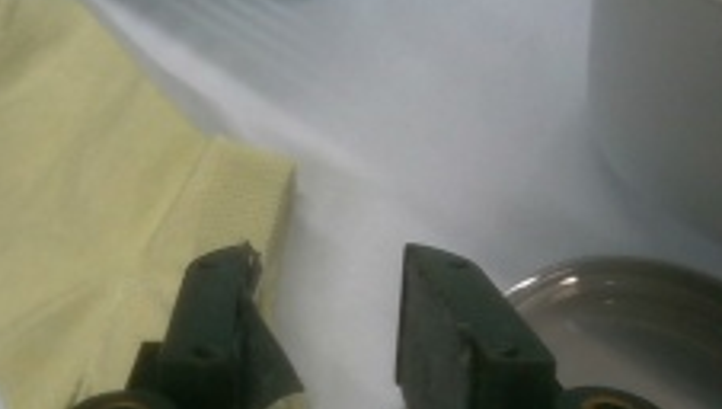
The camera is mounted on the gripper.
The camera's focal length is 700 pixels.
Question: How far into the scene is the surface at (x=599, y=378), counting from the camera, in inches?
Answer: 5.8

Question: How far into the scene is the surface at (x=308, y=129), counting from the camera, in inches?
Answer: 7.5

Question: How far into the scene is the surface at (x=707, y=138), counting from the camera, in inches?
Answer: 4.8

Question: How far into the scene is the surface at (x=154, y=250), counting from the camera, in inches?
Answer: 6.6

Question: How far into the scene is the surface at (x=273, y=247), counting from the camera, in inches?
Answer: 6.7

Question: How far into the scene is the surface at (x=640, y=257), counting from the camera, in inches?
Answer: 6.2

